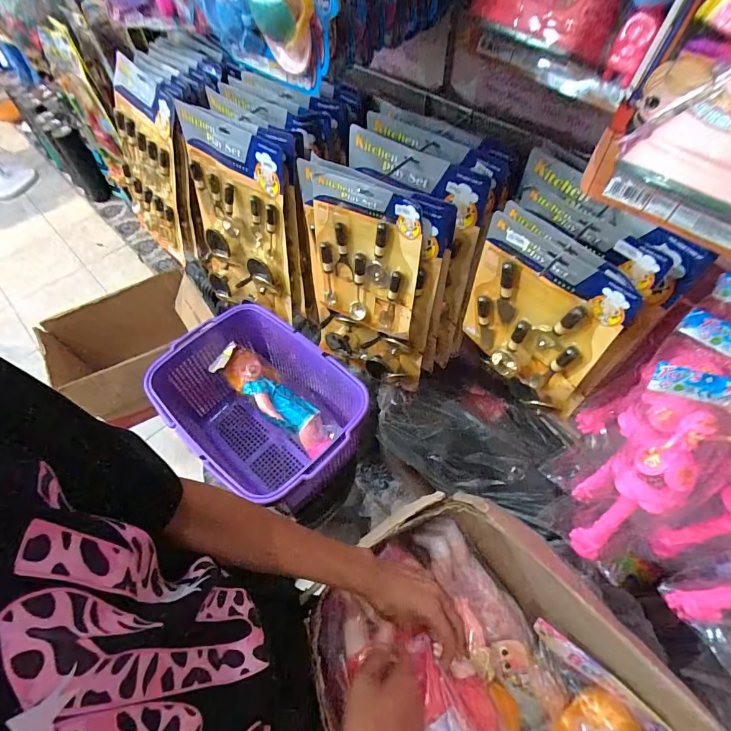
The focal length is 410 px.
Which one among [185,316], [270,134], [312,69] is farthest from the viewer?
[185,316]

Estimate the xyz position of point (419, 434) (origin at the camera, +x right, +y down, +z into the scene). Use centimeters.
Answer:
(14.9, 18.9, 111.7)

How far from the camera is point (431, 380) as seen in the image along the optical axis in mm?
1215

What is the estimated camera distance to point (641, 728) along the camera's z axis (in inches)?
21.97

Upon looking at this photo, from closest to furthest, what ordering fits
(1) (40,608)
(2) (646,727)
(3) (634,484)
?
(1) (40,608) → (3) (634,484) → (2) (646,727)

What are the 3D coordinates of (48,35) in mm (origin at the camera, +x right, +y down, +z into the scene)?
(-919, -958, 1179)

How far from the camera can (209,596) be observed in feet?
1.186

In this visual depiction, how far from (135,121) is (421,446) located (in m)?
1.104

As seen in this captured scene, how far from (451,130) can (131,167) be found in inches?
35.17

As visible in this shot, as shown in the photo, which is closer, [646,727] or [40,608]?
[40,608]

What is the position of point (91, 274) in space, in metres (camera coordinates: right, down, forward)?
(-1.630, -0.541, 2.414)

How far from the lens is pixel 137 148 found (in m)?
1.038

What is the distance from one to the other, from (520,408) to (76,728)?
3.557ft

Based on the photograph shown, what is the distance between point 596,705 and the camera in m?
0.581

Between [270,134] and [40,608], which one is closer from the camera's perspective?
[40,608]

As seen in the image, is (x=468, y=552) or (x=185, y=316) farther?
(x=185, y=316)

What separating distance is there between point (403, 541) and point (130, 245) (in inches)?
95.54

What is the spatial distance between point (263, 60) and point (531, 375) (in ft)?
1.921

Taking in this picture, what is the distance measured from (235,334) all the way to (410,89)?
1.946ft

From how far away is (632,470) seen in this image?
1.624 feet

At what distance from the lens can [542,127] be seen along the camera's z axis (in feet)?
2.138

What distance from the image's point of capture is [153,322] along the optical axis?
141.1cm

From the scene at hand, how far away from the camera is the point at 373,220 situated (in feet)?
2.201
